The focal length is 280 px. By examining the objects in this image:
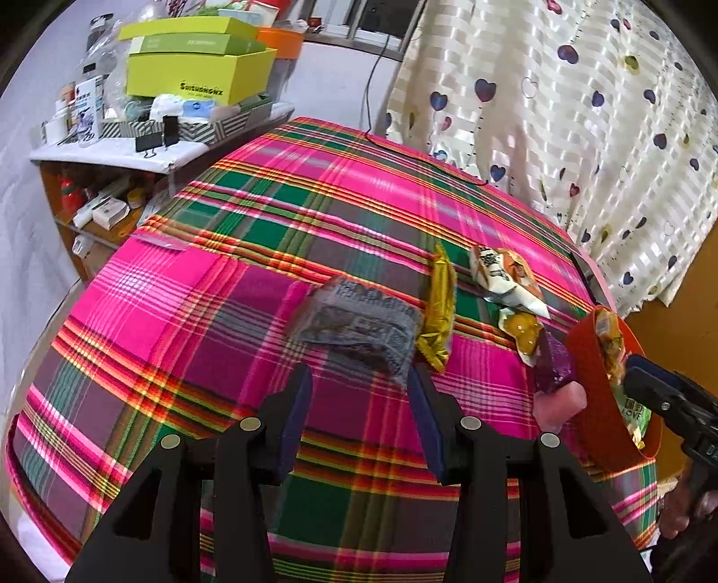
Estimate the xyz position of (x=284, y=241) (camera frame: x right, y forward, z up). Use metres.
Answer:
(-0.064, 0.233, 0.052)

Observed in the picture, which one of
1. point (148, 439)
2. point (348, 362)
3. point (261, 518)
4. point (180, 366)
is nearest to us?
point (261, 518)

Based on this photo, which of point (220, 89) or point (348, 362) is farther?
point (220, 89)

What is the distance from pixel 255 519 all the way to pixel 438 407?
6.6cm

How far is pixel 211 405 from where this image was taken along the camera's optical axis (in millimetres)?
134

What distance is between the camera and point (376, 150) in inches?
18.12

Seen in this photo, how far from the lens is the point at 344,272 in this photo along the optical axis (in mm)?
229

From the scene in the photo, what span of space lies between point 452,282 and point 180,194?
291 millimetres

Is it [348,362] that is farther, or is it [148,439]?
[348,362]

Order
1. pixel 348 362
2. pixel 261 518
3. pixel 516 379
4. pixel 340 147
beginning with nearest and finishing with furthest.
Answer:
pixel 261 518
pixel 348 362
pixel 516 379
pixel 340 147

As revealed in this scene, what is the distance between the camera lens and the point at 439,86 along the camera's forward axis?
444 mm

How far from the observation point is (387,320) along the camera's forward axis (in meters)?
0.176

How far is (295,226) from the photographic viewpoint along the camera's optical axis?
25.1 centimetres

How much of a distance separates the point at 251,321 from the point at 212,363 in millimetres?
40

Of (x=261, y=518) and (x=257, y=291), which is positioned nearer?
(x=261, y=518)

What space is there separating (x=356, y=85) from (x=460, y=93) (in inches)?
10.51

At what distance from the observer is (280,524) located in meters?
0.105

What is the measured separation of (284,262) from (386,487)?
17.9 cm

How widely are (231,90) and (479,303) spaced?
1.524ft

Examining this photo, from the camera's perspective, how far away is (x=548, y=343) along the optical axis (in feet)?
0.665

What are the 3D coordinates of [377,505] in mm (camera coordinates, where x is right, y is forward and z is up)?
(11, 124, -115)

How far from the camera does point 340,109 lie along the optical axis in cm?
61.0

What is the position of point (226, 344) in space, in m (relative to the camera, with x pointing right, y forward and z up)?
(-0.083, 0.160, -0.028)
